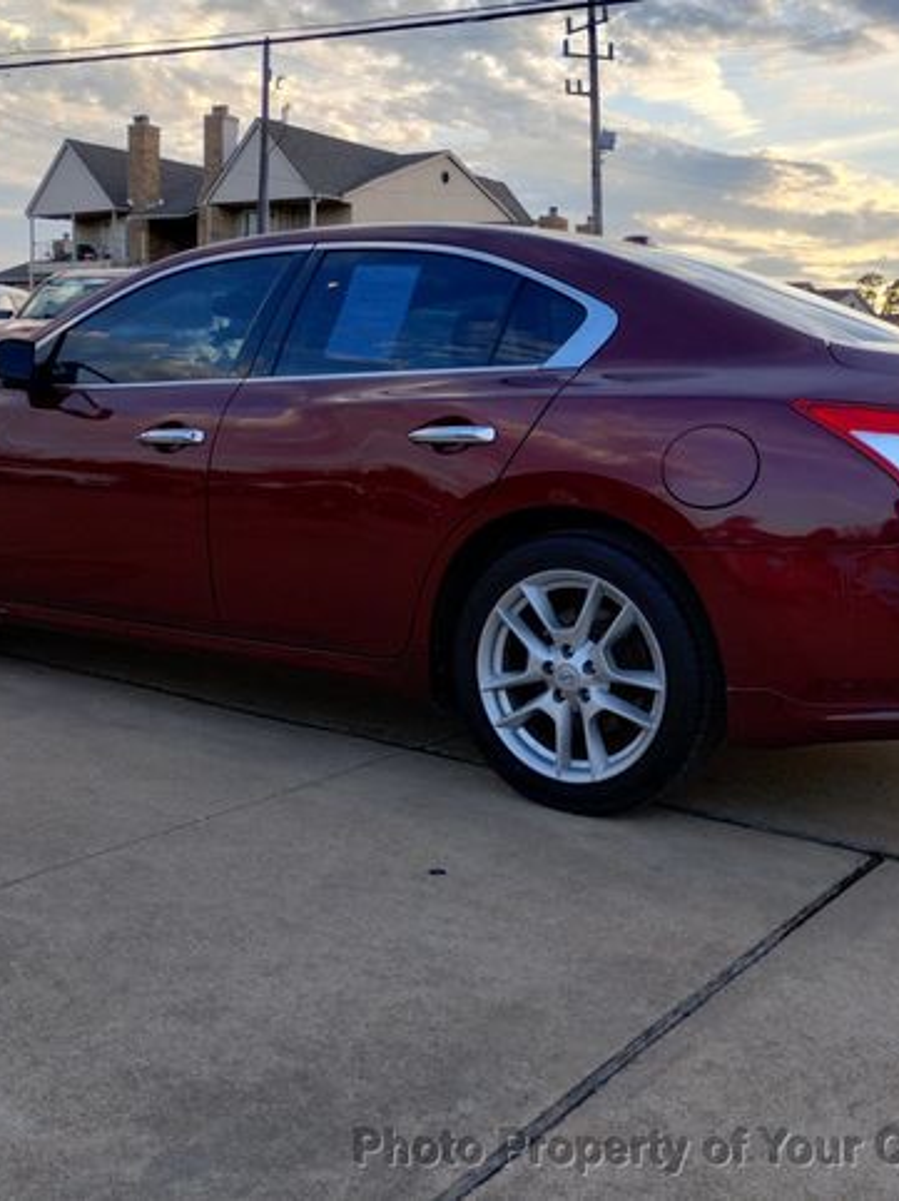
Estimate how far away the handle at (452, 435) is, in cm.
304.3
